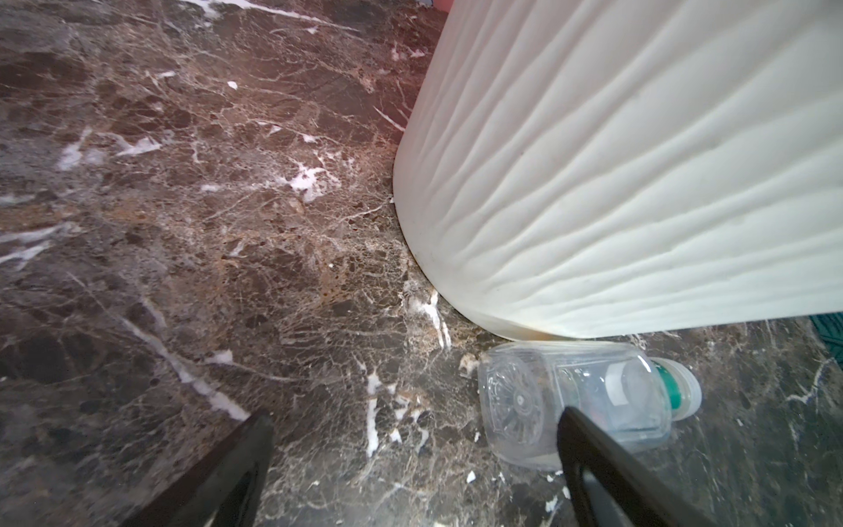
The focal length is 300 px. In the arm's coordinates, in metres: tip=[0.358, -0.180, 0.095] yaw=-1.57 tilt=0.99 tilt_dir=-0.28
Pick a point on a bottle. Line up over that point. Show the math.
Bottle: at (633, 392)
Where the gripper would land: (351, 421)
Gap right in the picture ≈ 0.150 m
Gap up in the picture ≈ 0.013 m
Picture right, in the arm's axes = (cos(yaw), sin(yaw)) = (cos(-1.57), sin(-1.57)) = (0.001, -1.000)
Picture up, in the arm's axes = (-sin(yaw), cos(yaw)) = (1.000, 0.001)
Move = gap right × picture right + gap up × picture up = 0.150 × (0.001, -1.000) + 0.013 × (1.000, 0.001) = (0.013, -0.150) m
Goal = tip + move = (0.358, -0.180) + (0.013, -0.150) = (0.371, -0.330) m
Length of the move = √(0.013² + (-0.150)²) = 0.151 m
Lined up before the move (within 0.02 m)? 0.151 ≥ 0.02, so no
